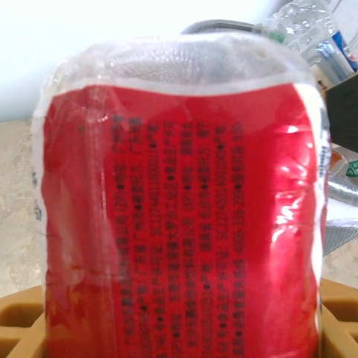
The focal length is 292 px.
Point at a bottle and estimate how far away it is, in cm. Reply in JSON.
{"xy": [184, 224], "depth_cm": 5.4}
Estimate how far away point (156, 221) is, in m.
0.054
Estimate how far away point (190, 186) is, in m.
0.053
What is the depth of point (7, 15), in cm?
41.1
